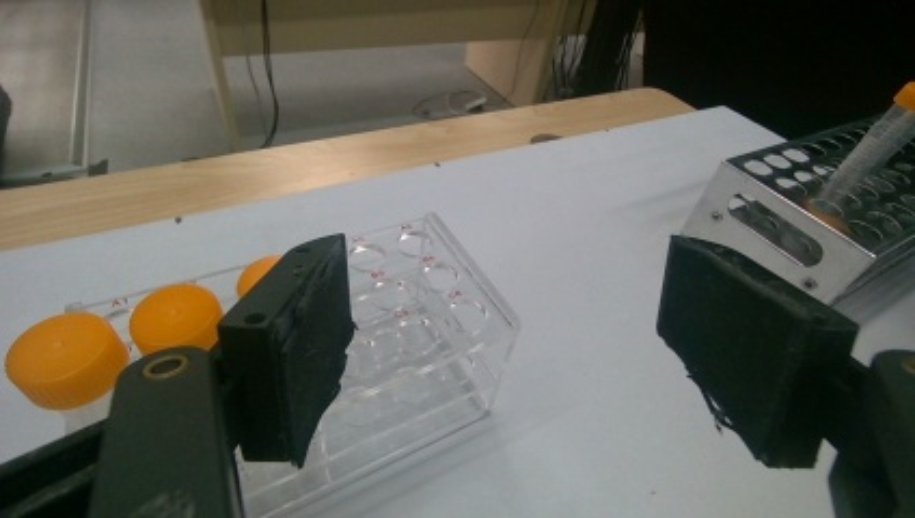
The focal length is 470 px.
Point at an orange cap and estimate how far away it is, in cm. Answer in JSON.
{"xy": [67, 359], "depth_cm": 10.6}
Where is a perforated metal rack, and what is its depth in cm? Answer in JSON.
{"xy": [827, 244], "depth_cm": 27.2}
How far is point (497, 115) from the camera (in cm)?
52.5
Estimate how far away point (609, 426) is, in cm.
24.2
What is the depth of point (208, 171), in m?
0.39
